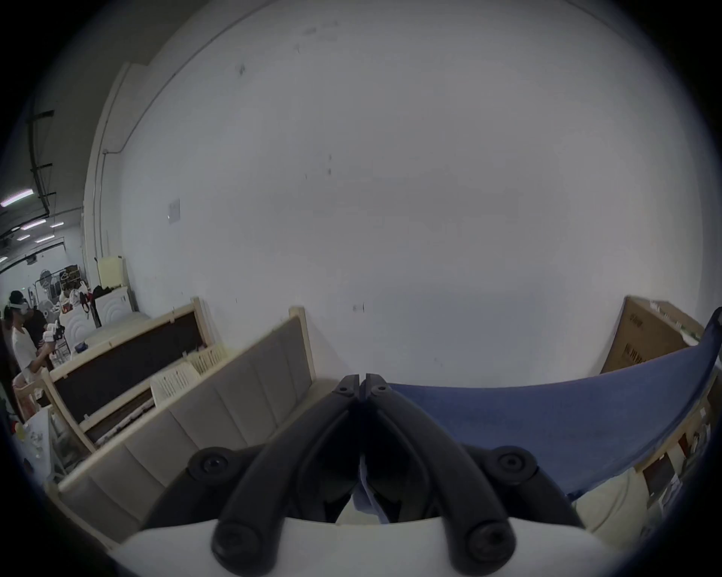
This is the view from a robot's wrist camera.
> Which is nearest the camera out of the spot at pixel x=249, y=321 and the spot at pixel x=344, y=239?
The spot at pixel x=344, y=239
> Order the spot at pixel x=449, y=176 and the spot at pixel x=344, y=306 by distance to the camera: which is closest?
The spot at pixel x=449, y=176
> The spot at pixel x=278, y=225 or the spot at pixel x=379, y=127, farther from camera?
The spot at pixel x=278, y=225
